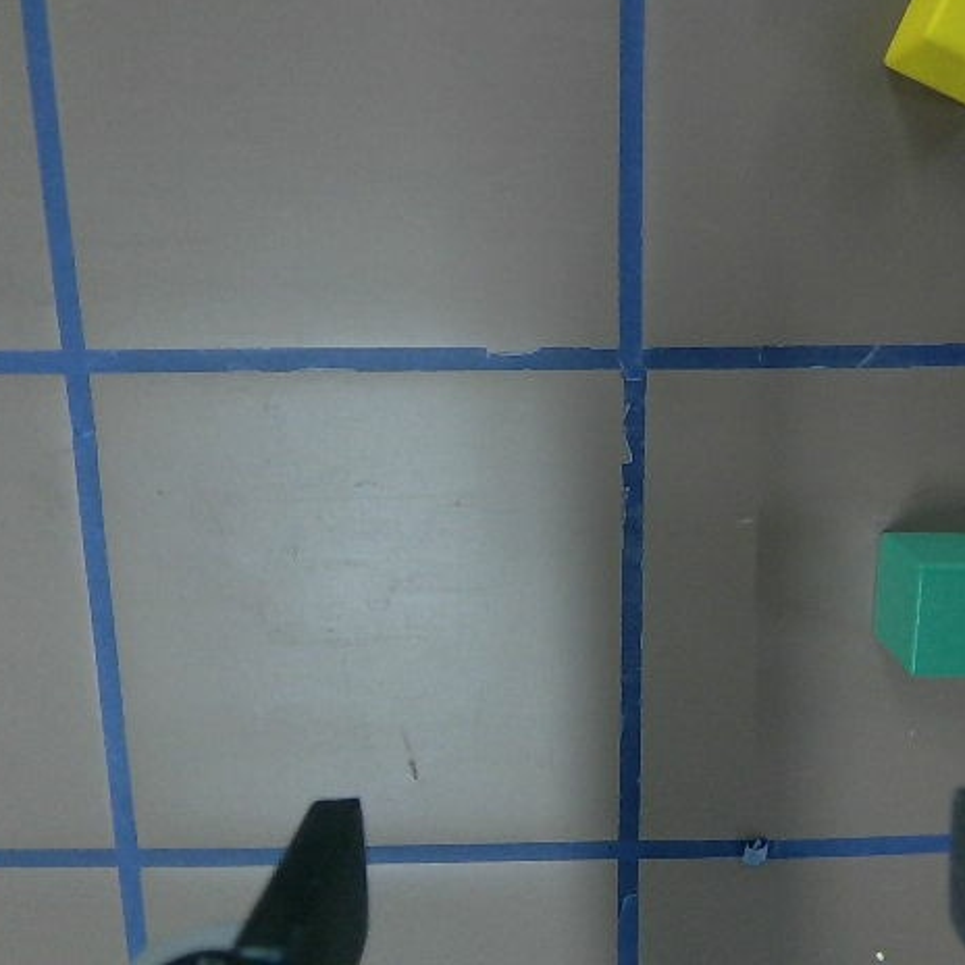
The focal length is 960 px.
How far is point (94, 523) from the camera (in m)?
0.430
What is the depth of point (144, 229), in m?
0.404
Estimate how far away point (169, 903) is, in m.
0.470
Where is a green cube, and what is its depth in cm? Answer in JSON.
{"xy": [953, 600], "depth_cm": 39.3}
